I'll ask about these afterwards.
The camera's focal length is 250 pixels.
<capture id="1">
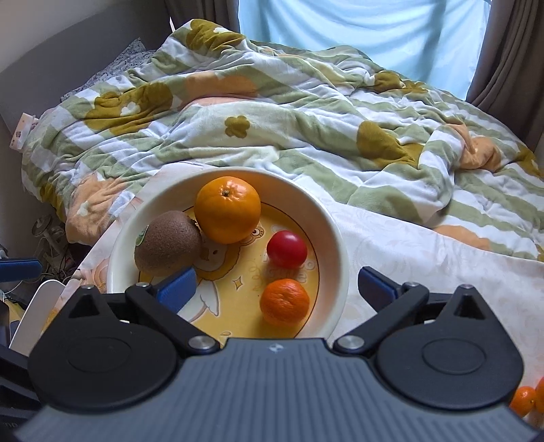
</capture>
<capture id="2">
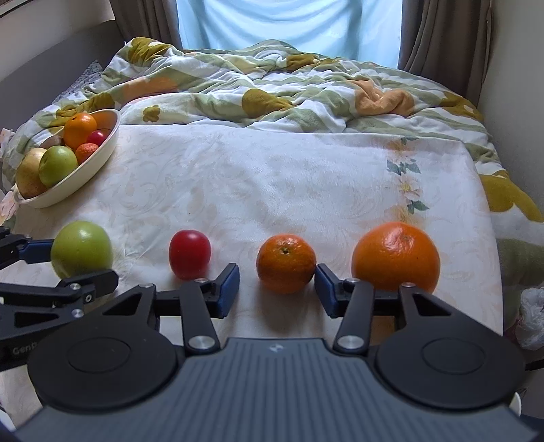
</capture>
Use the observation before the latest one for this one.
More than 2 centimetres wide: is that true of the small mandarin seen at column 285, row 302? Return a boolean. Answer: True
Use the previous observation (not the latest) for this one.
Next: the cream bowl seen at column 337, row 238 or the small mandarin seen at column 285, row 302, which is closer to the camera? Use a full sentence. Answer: Of the two, the cream bowl seen at column 337, row 238 and the small mandarin seen at column 285, row 302, the one nearest the camera is the small mandarin.
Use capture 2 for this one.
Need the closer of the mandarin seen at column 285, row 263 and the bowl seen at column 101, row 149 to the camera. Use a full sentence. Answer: Between the mandarin seen at column 285, row 263 and the bowl seen at column 101, row 149, the one more in the foreground is the mandarin.
